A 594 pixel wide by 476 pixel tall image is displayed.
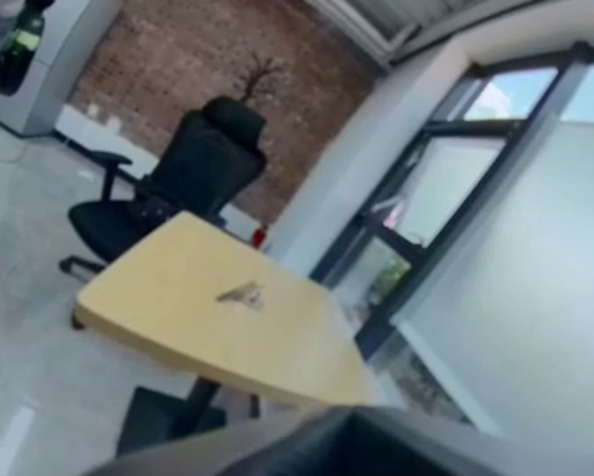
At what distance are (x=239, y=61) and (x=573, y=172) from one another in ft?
9.68

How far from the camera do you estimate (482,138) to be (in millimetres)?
1303

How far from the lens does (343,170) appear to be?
2.00 meters

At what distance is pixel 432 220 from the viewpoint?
1.42m

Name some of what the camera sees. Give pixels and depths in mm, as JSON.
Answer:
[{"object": "clip", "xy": [241, 295], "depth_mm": 626}]

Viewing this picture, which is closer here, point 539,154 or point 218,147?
point 539,154

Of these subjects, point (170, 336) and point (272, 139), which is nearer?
point (170, 336)

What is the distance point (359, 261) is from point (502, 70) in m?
1.84

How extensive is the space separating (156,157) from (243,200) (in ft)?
3.44

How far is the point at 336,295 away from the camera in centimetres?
207.7

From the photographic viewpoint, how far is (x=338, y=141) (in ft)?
9.10

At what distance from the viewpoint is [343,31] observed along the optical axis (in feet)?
8.46

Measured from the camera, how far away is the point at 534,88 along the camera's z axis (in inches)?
47.15

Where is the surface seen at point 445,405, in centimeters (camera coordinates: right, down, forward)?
(56.2, 65.5, 82.1)

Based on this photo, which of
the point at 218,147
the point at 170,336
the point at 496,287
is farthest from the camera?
the point at 218,147

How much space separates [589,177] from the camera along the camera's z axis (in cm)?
67.0

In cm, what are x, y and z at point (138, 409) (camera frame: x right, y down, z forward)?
(-62.5, 61.4, 85.0)

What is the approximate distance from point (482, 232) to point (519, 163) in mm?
388
